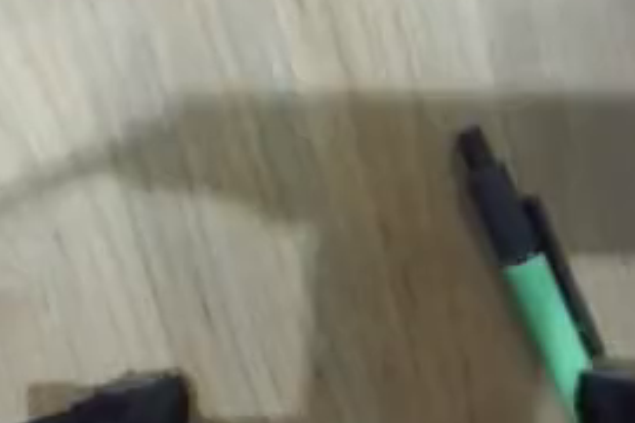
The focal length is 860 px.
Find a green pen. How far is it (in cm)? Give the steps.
Location: (520, 236)
Edge pixels: (507, 278), (563, 253)
Apparent span = √((563 - 507)² + (278 - 253)²) = 61 px
Actual span ≈ 1.4 cm
Depth = focal length × actual span / apparent span = 860 × 1.4 / 61 = 19.7 cm
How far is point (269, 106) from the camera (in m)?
0.197
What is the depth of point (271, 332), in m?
0.209
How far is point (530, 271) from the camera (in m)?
0.201
